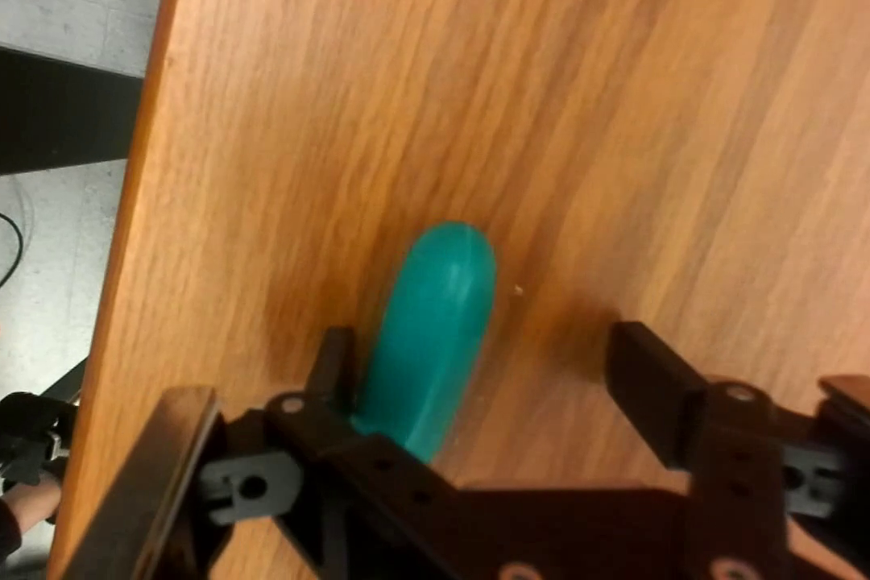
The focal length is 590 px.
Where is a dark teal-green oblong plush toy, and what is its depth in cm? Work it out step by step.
Pixel: (437, 314)
Opposite edges: (381, 322), (478, 354)
Size in the image = √((478 - 381)² + (354 - 322)²) = 102 px
Physical size ≈ 2.6 cm
Depth = focal length · physical size / size in the image = 590 · 2.6 / 102 = 15.0 cm
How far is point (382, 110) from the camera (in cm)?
14.8
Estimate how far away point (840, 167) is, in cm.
15.8
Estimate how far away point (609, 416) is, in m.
0.173
